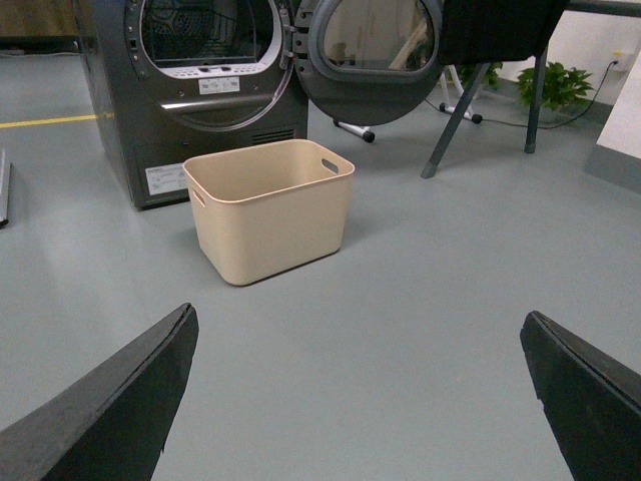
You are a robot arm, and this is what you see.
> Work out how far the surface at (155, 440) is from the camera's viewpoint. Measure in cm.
Looks like 8.2 cm.
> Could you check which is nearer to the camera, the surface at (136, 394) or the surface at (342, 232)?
The surface at (136, 394), I think.
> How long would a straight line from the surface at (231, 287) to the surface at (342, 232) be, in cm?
About 32.9 cm, straight-line.
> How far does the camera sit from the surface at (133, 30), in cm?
98.9 cm.
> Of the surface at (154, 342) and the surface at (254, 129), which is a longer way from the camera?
The surface at (254, 129) is the more distant one.
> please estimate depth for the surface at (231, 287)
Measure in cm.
Roughly 95.7 cm.
